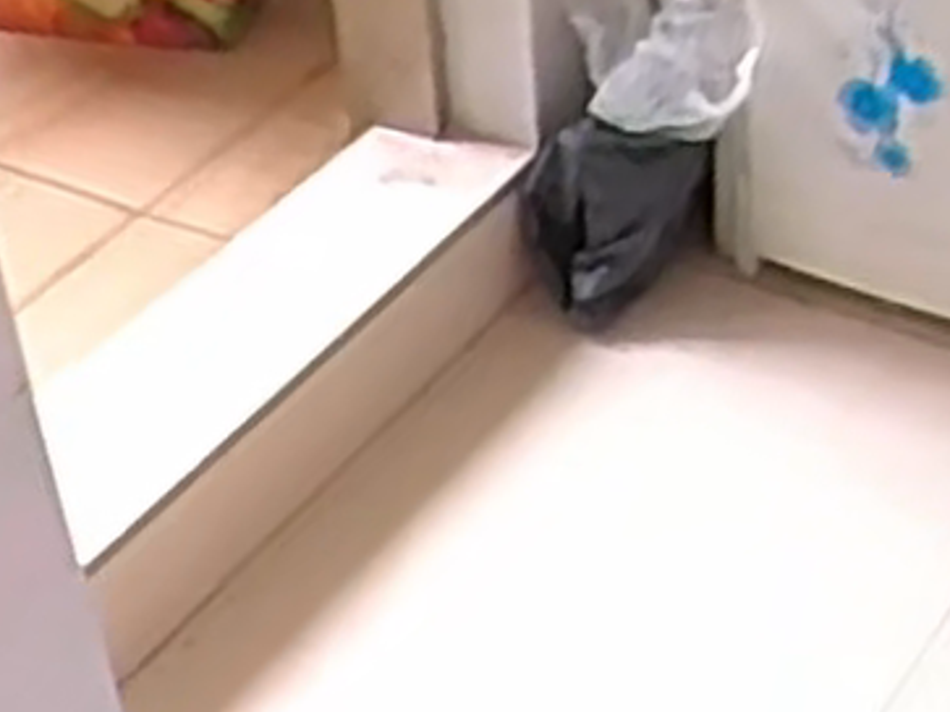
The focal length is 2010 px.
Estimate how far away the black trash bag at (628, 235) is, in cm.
128.5
